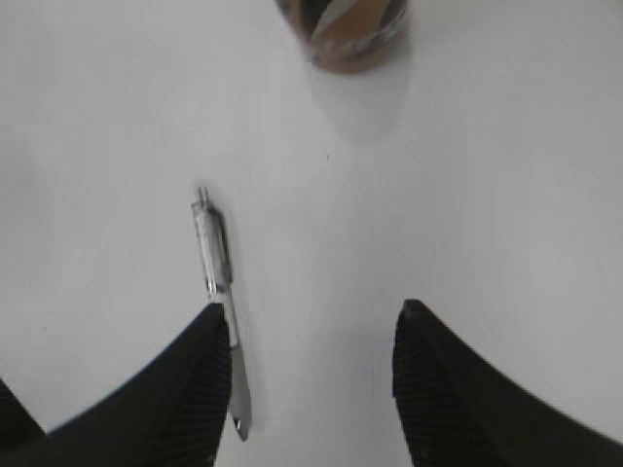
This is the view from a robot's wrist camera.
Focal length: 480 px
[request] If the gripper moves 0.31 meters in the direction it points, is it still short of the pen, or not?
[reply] no
